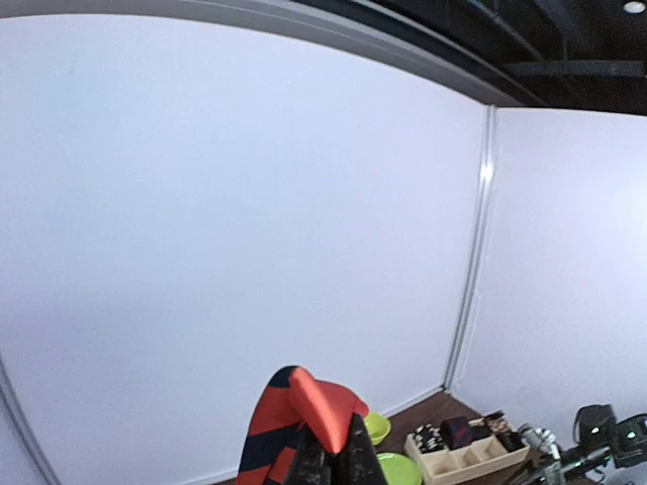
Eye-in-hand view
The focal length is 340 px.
Which is farther from the spot the photo was taken from, the surface at (83, 276) or the surface at (349, 373)?
Answer:
The surface at (349, 373)
Q: distance between the surface at (95, 423) and the surface at (116, 72)? A rough figure will do.
Answer:
Approx. 623 millimetres
Give me the depth of the surface at (572, 344). A rough figure will do.
Answer:
Approx. 747 millimetres
What's the depth of the surface at (440, 341) in this frame? A rough figure will do.
Answer:
Approx. 1030 millimetres
Can you estimate how far the surface at (572, 344) is from the surface at (83, 276)? A rough figure will do.
Answer:
Approx. 1115 millimetres
From this vantage point, how far off is the surface at (95, 423)? A rough figure will do.
Answer:
Approx. 487 millimetres
How far is the surface at (344, 189) from me, looking through this camera? A rough figure will do.
Answer:
Approx. 691 millimetres
depth from camera for the surface at (116, 72)
A rough figure will do.
Answer:
Approx. 401 millimetres
